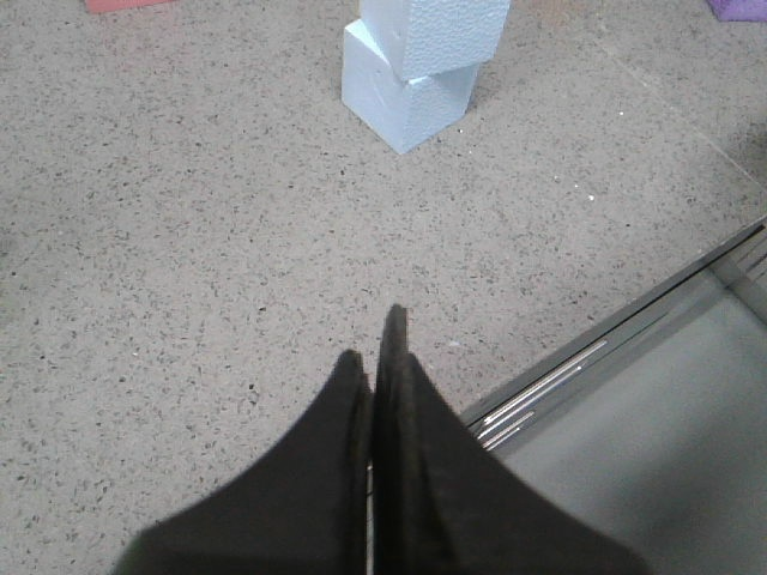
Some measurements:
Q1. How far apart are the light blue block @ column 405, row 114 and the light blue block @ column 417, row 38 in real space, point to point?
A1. ~5.1 centimeters

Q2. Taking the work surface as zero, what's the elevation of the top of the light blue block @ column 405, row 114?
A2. It reaches 5.9 centimeters.

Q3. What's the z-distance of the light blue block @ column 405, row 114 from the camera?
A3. The light blue block @ column 405, row 114 sits about 34.4 centimeters away.

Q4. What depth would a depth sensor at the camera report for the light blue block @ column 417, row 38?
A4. The depth is 30.1 centimeters.

